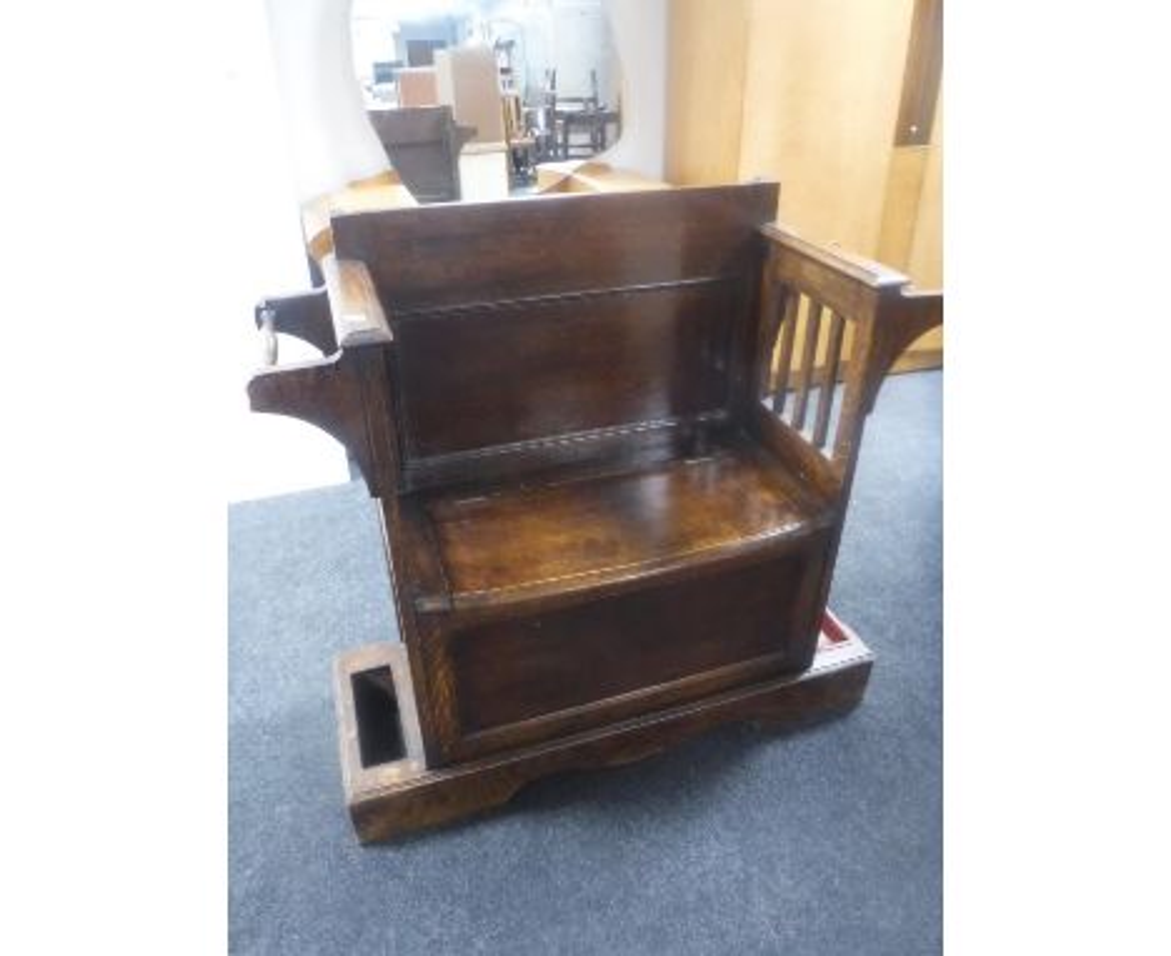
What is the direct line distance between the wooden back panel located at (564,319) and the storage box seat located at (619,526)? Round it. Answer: The distance separating the wooden back panel located at (564,319) and the storage box seat located at (619,526) is roughly 42cm.
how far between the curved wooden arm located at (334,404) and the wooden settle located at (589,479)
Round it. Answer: The estimated distance from the wooden settle located at (589,479) to the curved wooden arm located at (334,404) is 69cm.
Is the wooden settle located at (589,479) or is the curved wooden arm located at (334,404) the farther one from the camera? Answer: Between the wooden settle located at (589,479) and the curved wooden arm located at (334,404), the object deeper in the scene is the wooden settle.
